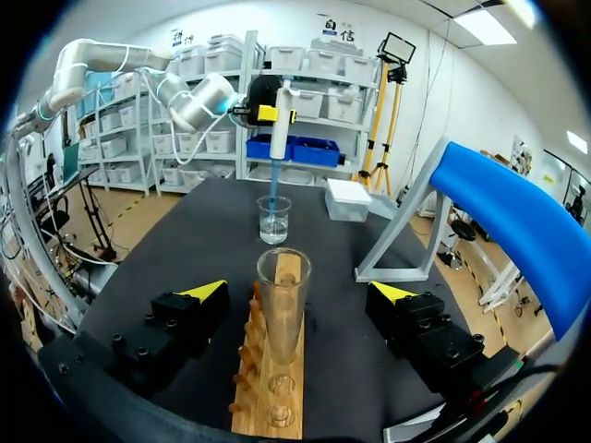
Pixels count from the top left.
Query: Which is nearer to the camera, would you say: the spot at column 342, row 292 or the spot at column 332, row 90? Answer in a sentence.
Result: The spot at column 342, row 292 is closer.
Query: how far is the spot at column 312, row 341 from the spot at column 278, row 126 in real life
Tell me briefly.
Result: Around 32.2 centimetres, point to point.
Query: Tell me how far into the scene the spot at column 205, row 166 sits, measured from the camera. Tell me briefly.
Result: Depth: 200.2 centimetres.
Query: How far apart are the spot at column 332, row 90 and the spot at column 342, row 292 in real space, point to point? Tell me briefly.
Result: Somewhere around 159.3 centimetres.
